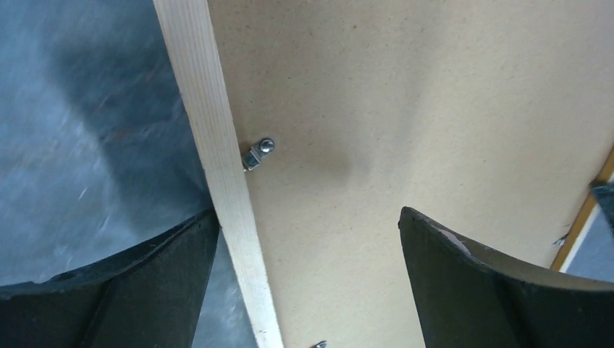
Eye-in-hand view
- From the jaws, how far left or right is the metal clip at 263,146 in m? Leave out the unit. Positive means right.
= -0.020
- Along the gripper's pointing direction, would the metal clip at 263,146 lie beyond a 0.03 m advance?
= No.
